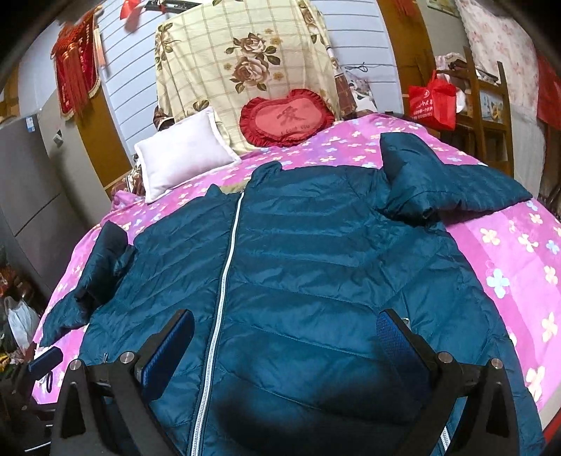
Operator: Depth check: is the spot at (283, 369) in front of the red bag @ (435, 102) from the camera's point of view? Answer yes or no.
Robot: Yes
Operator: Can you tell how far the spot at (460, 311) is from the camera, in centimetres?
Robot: About 13.9 centimetres
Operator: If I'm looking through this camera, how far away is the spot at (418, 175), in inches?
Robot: About 9.2 inches
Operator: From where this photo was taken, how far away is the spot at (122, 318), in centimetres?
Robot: About 24.0 centimetres
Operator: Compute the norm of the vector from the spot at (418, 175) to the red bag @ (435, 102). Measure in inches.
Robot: About 40.0 inches
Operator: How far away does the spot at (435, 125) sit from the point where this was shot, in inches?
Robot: About 30.5 inches
